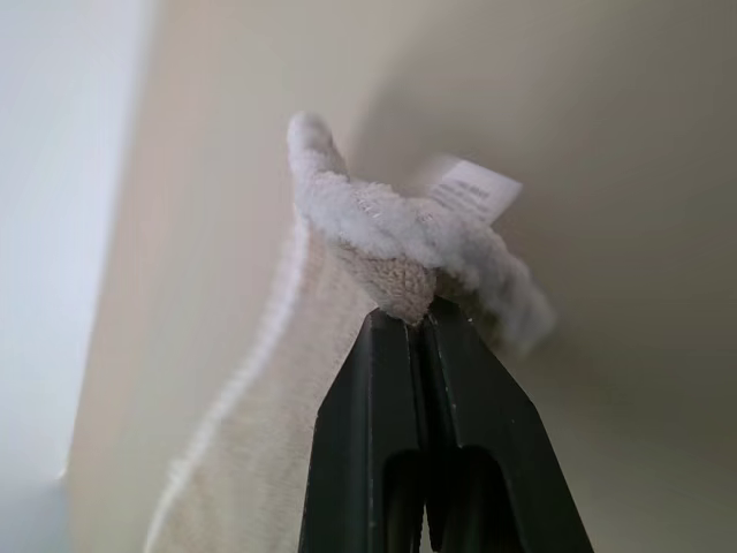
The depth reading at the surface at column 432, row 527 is 6.5 cm.
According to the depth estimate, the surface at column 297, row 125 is 10.2 cm from the camera.
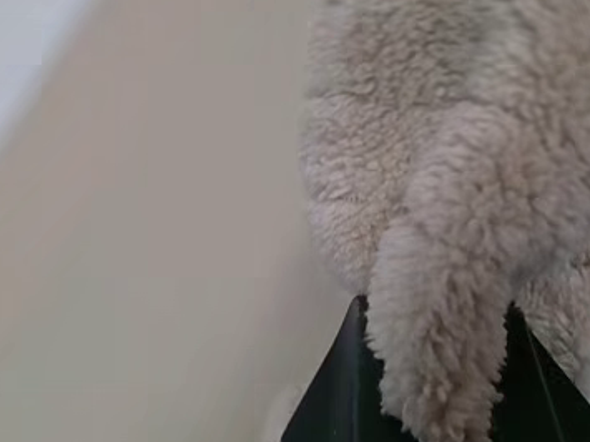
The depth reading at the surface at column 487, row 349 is 6.3 cm.
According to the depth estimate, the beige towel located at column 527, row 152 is 6.4 cm from the camera.
